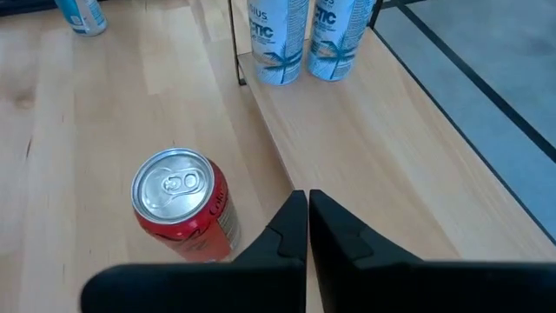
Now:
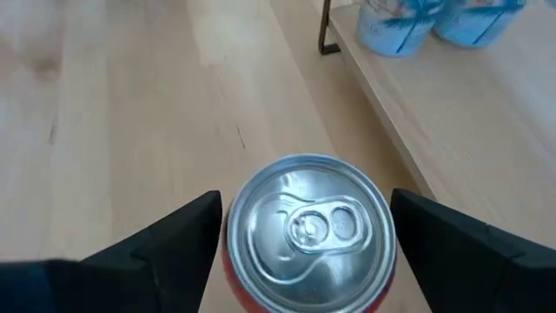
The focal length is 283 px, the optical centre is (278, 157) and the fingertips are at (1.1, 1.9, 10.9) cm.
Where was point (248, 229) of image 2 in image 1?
[142, 185]
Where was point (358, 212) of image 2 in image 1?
[198, 175]
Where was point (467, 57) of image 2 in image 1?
[329, 87]
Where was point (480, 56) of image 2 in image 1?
[338, 86]
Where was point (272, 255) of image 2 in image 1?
[153, 196]
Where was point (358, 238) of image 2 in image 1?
[196, 186]
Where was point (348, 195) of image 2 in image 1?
[195, 167]
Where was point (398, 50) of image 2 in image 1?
[281, 82]
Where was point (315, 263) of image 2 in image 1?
[174, 198]
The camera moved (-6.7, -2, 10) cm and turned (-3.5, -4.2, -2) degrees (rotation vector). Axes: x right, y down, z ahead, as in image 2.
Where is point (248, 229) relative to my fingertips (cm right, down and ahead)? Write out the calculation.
Same point in image 1: (142, 185)
Lens distortion: small
Corrected for the turn = (142, 185) rotated by (3.5, 4.2, 2) degrees = (167, 163)
Shift in x = 167 - 248 = -81 px
Pixels from centre = 167 - 278 = -111 px
Depth = (focal length * move right - pixels from centre * move ahead) / shift = (283 * (-6.7) - (-111) * 10) / (-81) = (-1896.1 - (-1110)) / (-81) = -786.1 / (-81) = 9.7 cm
Right of the camera = (x - centre x) * depth / focal length = (248 - 278) * 9.7 / 283 = -1.0 cm
Down from the camera = (y - centre y) * depth / focal length = (229 - 157) * 9.7 / 283 = 2.5 cm
From the fingertips = (right, down, depth) - fingertips = (-1.0, 2.5, 9.7) - (1.1, 1.9, 10.9) = (-2.1, 0.6, -1.2) cm
Would the fingertips close on that exact spot? maybe
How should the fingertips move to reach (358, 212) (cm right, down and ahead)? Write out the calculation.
Same point in image 1: (198, 175)
Lens distortion: small
Corrected for the turn = (198, 175) rotated by (3.5, 4.2, 2) degrees = (220, 155)
Shift in x = 220 - 358 = -138 px
Pixels from centre = 220 - 278 = -58 px
Depth = (focal length * move right - pixels from centre * move ahead) / shift = (283 * (-6.7) - (-58) * 10) / (-138) = (-1896.1 - (-580)) / (-138) = -1316.1 / (-138) = 9.5 cm
Right of the camera = (x - centre x) * depth / focal length = (358 - 278) * 9.5 / 283 = 2.7 cm
Down from the camera = (y - centre y) * depth / focal length = (212 - 157) * 9.5 / 283 = 1.8 cm
From the fingertips = (right, down, depth) - fingertips = (2.7, 1.8, 9.5) - (1.1, 1.9, 10.9) = (1.6, -0.1, -1.4) cm
Would the fingertips close on that exact spot? yes
